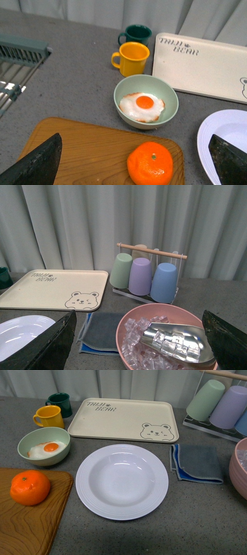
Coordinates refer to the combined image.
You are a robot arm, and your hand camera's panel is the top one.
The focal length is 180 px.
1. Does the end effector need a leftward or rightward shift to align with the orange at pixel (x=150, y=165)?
right
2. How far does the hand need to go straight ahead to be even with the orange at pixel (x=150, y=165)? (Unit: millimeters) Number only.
108
